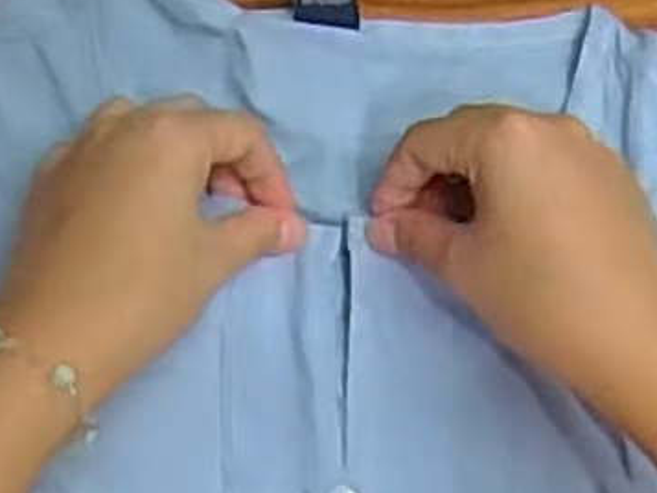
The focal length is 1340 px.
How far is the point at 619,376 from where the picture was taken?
1.259 ft

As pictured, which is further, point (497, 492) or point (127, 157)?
point (497, 492)

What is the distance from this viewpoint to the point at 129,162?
15.97 inches

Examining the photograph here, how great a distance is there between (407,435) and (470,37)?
0.500 feet

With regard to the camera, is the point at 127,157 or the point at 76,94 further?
the point at 76,94

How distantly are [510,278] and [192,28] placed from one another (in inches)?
6.62

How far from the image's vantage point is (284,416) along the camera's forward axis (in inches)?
18.28

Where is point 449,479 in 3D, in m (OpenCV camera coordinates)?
(0.042, 0.080, 0.461)

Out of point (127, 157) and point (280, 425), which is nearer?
point (127, 157)

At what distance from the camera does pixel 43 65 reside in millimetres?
494

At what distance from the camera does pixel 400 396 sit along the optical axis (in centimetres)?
46.5

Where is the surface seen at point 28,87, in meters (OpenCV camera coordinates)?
(-0.111, -0.059, 0.492)

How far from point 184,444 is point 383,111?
0.469ft

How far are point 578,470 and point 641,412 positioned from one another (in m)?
0.090

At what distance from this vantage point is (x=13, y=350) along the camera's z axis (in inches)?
14.67

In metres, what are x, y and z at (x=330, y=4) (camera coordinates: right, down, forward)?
(0.001, -0.090, 0.501)

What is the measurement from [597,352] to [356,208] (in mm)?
123

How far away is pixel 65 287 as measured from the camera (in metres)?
0.383

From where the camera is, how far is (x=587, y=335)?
0.389m

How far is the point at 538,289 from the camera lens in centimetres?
39.6
